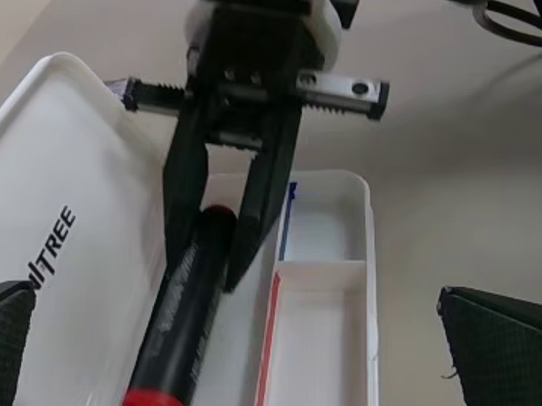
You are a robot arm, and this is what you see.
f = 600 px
Operator: Quick sanity check: the surface at <237, 332> more than 10 cm out from the camera? (yes/no)
Robot: Yes
Operator: Checking: how far is the surface at <351, 375> from my camera right now?
Robot: ~21.7 cm
Operator: Could you tell me how far apart the surface at <94, 127> and the surface at <245, 369> really are?
Robot: ~12.7 cm
Operator: depth of the surface at <94, 127>
Robot: ~26.6 cm
Operator: At what distance from the camera does the surface at <245, 369> appear?
Robot: ~22.4 cm
